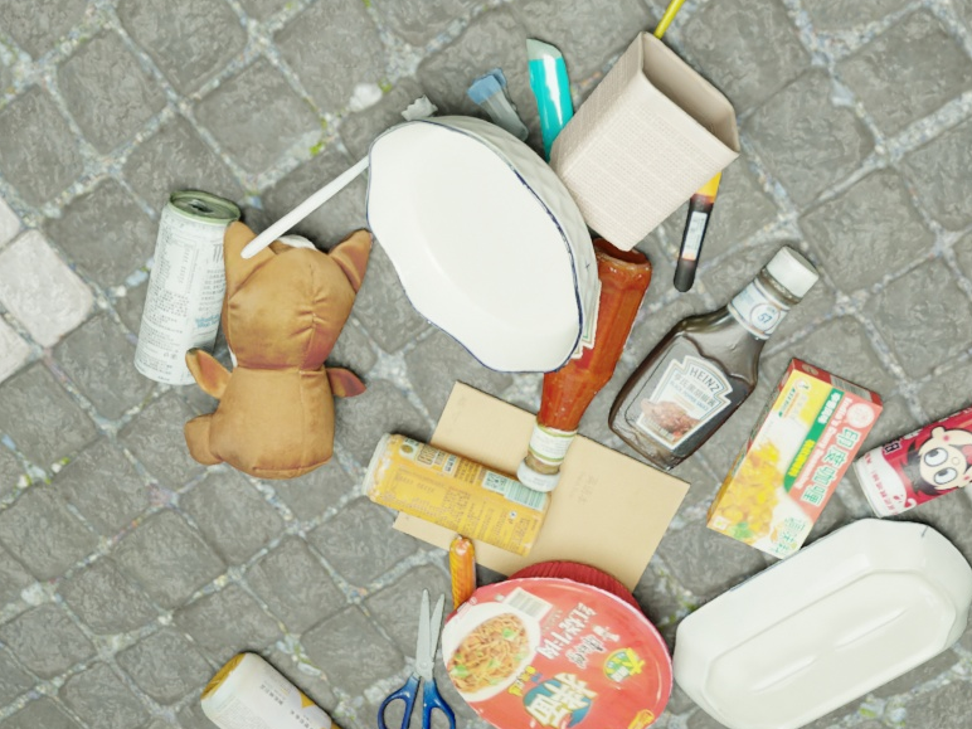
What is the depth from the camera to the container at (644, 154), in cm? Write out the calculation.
Opposite edges: (709, 82), (586, 225)
Real size parallel to the image plane ≈ 13.1 cm
Size in pixels = √((709 − 586)² + (225 − 82)²) = 189 px
Focal length ≈ 1160 px
Distance from the camera = focal length × real size / size in pixels = 1160 × 13.1 / 189 = 80.4 cm
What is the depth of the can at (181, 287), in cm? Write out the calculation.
Opposite edges: (205, 191), (167, 385)
Real size parallel to the image plane ≈ 15.6 cm
Size in pixels = √((205 − 167)² + (385 − 191)²) = 198 px
Distance from the camera = focal length × real size / size in pixels = 1160 × 15.6 / 198 = 91.4 cm
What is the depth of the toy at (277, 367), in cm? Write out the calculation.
Opposite edges: (244, 223), (244, 473)
Real size parallel to the image plane ≈ 19.4 cm
Size in pixels = 473 − 223 = 250 px
Distance from the camera = focal length × real size / size in pixels = 1160 × 19.4 / 250 = 90.0 cm
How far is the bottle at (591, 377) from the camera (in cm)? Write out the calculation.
Opposite edges: (626, 250), (536, 490)
Real size parallel to the image plane ≈ 19.9 cm
Size in pixels = √((626 − 536)² + (490 − 250)²) = 256 px
Distance from the camera = focal length × real size / size in pixels = 1160 × 19.9 / 256 = 90.2 cm
